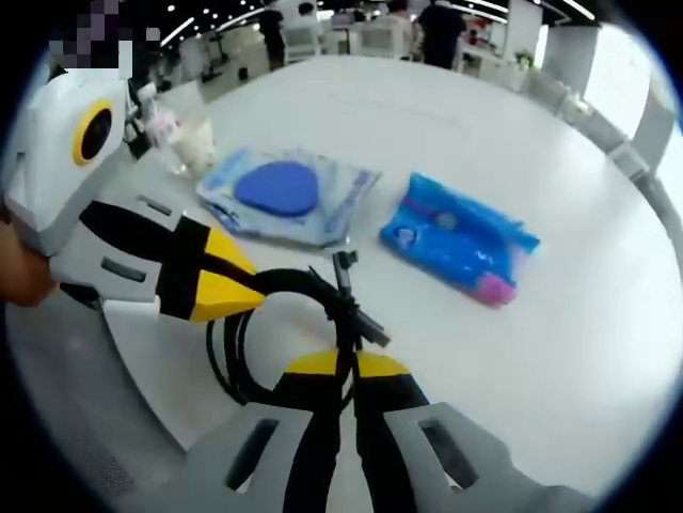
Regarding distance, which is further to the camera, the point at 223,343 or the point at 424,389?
the point at 223,343

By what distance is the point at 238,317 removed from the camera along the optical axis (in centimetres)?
13.9

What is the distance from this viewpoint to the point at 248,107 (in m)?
0.433

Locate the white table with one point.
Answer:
(598, 321)

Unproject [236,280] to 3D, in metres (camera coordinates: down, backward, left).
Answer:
(0.018, -0.133, 0.070)

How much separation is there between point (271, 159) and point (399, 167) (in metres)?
0.163

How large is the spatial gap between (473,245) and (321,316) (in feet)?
0.462

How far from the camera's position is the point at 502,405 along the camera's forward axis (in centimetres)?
11.4

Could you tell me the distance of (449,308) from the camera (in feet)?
0.537

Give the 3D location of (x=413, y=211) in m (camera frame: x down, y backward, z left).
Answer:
(-0.037, -0.194, -0.060)

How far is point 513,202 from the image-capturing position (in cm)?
22.1

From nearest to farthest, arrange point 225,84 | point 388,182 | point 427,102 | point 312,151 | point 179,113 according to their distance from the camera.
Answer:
point 388,182, point 312,151, point 427,102, point 179,113, point 225,84

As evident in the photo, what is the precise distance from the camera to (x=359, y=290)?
0.585 ft

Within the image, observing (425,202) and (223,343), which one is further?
(425,202)

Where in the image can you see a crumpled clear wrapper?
[192,144]

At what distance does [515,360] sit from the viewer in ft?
0.433

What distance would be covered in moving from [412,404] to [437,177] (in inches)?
9.71

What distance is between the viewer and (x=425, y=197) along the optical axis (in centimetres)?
18.3

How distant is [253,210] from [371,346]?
0.586 feet
